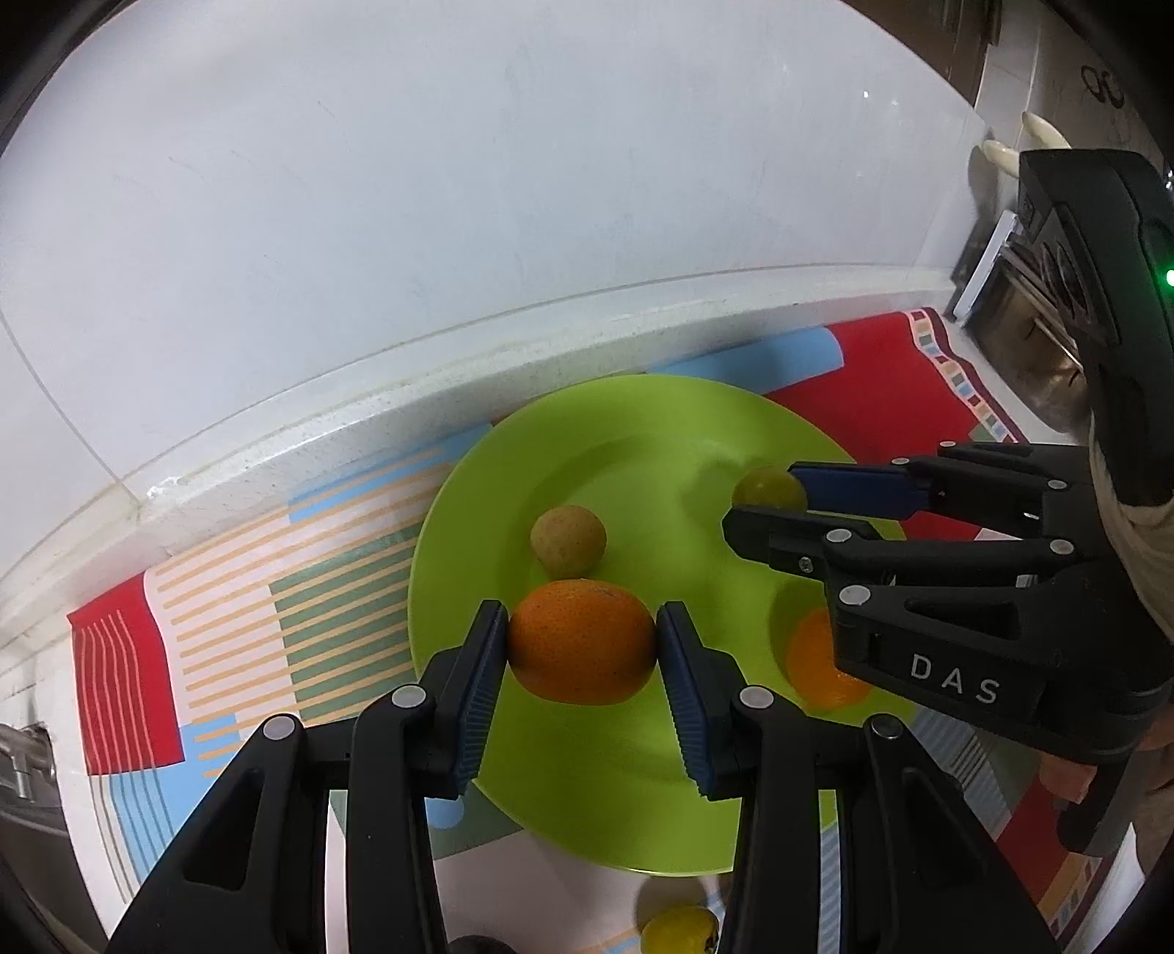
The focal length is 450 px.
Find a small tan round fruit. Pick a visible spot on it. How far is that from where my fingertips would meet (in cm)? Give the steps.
Where the fingertips would meet: pixel (581, 615), depth ≈ 13.1 cm
Small tan round fruit: pixel (569, 539), depth ≈ 16.5 cm
Forward = object depth - fingertip depth = 16.5 - 13.1 = 3.4 cm
Right of the fingertips ≈ -0.4 cm
Down from the fingertips ≈ -1.9 cm
Total distance = √(forward² + right² + down²) = √(3.4² + (-0.4)² + (-1.9)²) = 3.9 cm
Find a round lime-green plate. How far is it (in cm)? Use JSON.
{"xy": [660, 425], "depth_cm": 21.3}
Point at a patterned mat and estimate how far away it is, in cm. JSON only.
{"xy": [219, 587], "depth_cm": 15.8}
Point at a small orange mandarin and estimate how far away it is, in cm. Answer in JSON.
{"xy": [811, 664], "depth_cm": 13.5}
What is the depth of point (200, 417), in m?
0.137
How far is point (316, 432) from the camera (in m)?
0.167
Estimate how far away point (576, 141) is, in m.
0.130
